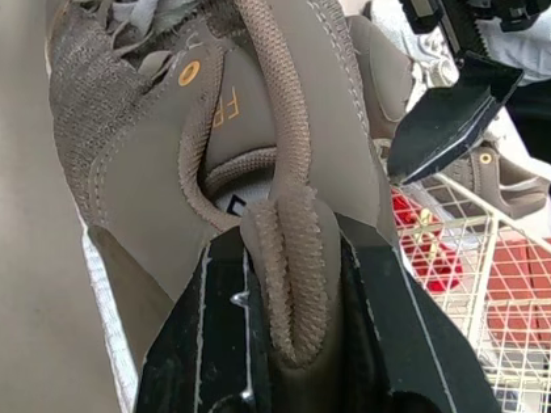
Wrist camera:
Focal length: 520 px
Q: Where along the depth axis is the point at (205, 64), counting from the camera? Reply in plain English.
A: The distance from the camera to the point at (205, 64) is 11.8cm.
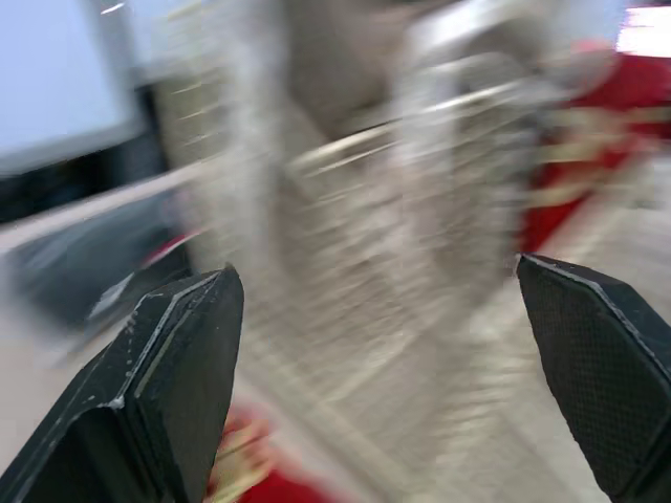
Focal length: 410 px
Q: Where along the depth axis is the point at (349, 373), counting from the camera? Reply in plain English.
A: The distance from the camera to the point at (349, 373) is 26.9cm.
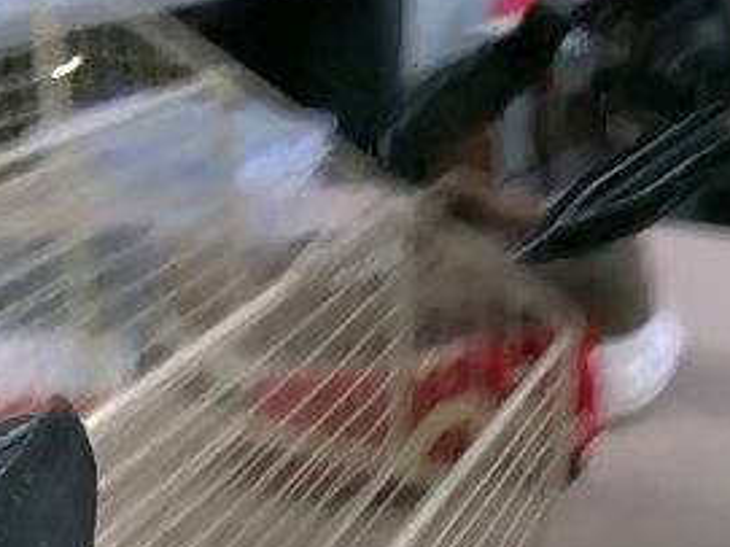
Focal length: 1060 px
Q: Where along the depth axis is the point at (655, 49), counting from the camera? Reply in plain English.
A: The distance from the camera to the point at (655, 49) is 32.8cm.
